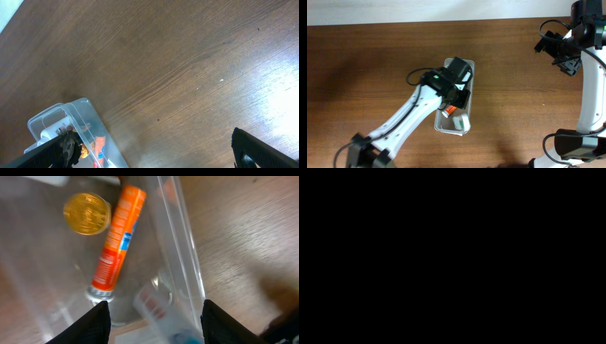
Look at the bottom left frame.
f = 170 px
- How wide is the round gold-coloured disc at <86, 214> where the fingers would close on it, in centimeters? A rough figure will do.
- Probably around 4 cm.
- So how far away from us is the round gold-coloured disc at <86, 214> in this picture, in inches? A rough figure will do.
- 6 in or so.
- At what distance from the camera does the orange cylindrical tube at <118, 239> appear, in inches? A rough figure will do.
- I'd say 8 in.
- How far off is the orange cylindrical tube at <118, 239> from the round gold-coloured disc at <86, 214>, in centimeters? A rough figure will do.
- roughly 5 cm
